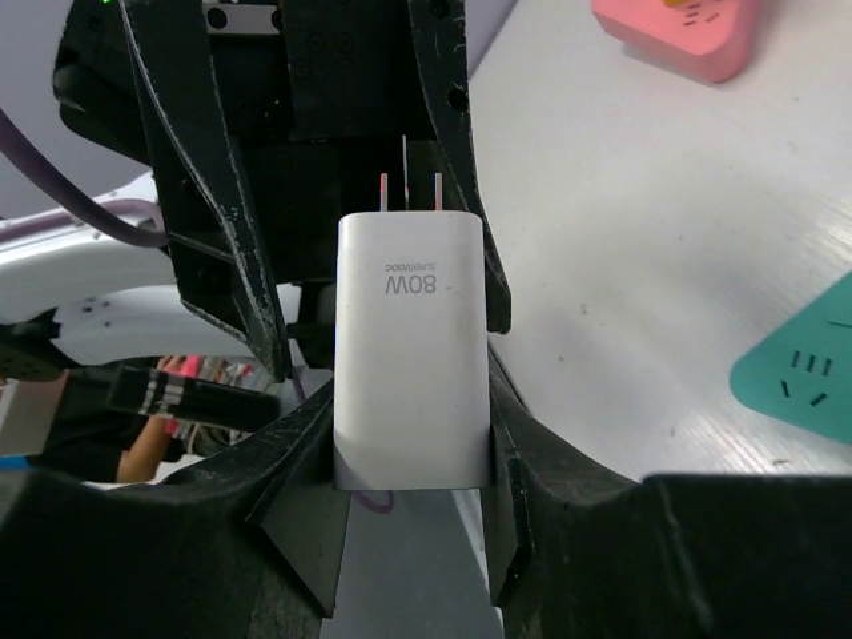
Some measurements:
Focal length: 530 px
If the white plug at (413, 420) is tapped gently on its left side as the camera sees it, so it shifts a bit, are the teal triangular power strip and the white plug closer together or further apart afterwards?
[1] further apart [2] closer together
[2] closer together
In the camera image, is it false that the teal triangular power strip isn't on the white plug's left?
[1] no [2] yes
[1] no
